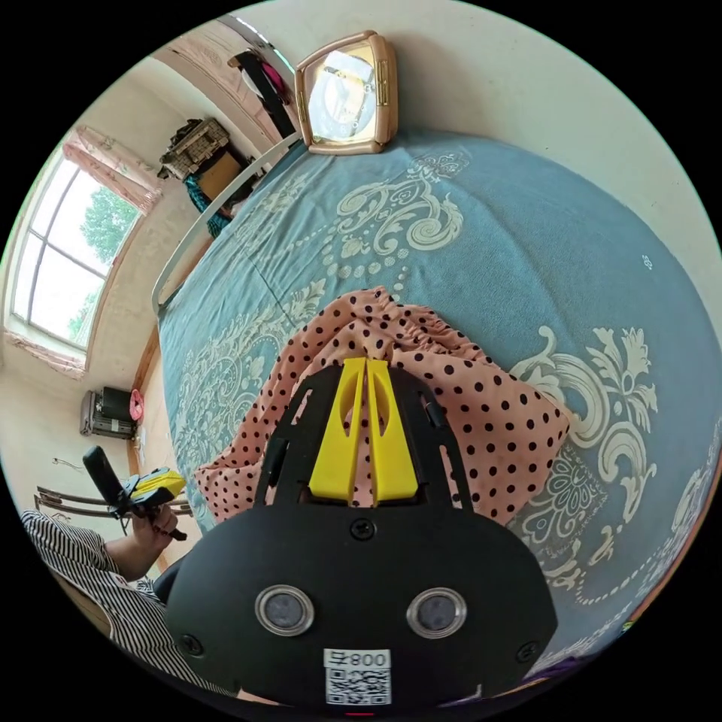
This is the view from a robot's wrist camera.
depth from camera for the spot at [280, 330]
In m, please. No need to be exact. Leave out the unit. 0.29
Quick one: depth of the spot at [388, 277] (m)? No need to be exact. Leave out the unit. 0.24
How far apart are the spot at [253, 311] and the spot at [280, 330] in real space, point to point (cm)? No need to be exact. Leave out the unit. 9
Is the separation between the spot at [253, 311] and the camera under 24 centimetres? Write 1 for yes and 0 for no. 0
